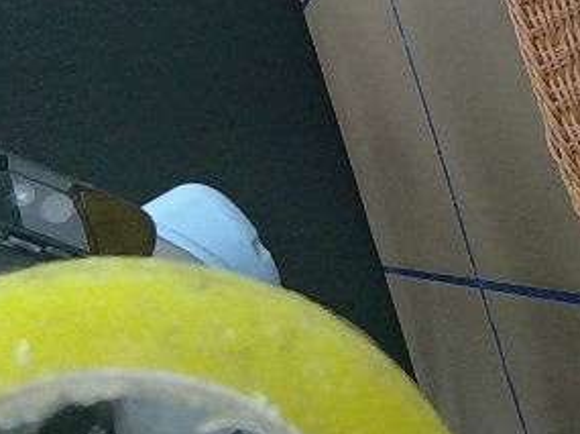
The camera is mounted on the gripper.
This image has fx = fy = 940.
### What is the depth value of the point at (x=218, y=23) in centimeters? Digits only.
137.9

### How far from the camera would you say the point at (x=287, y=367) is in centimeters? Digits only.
12.7

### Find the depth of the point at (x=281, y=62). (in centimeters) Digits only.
139.0

